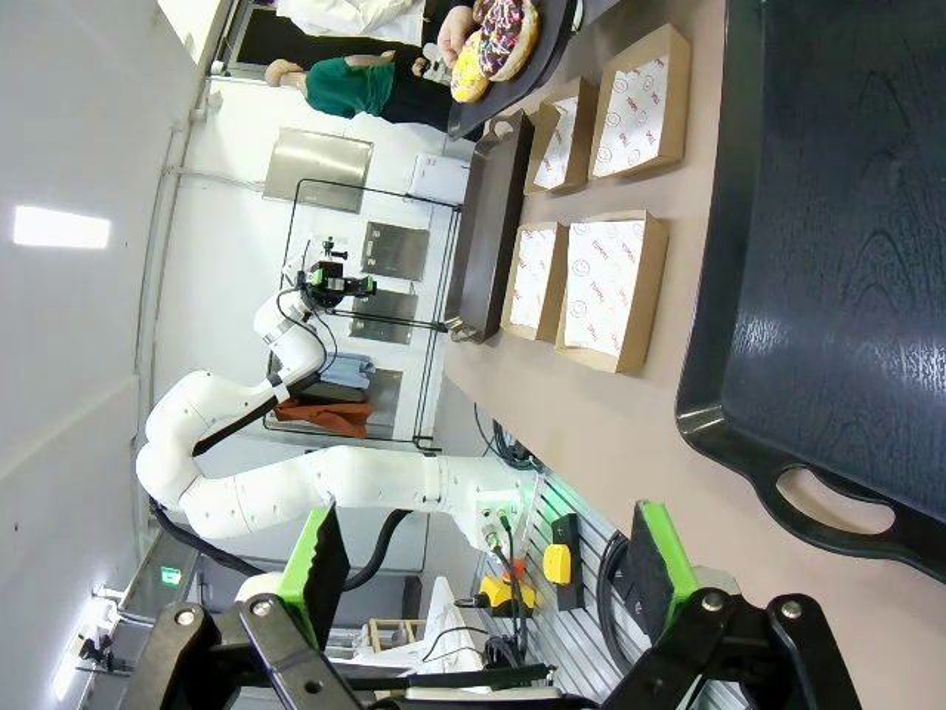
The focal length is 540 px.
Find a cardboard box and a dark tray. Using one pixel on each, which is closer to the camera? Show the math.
Cardboard box: at (618, 259), depth ≈ 47.5 cm
Dark tray: at (816, 366), depth ≈ 27.5 cm
Depths: 27.5 < 47.5
Closer: dark tray
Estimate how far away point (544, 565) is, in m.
0.816
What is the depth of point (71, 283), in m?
2.401
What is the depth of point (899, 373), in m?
0.218
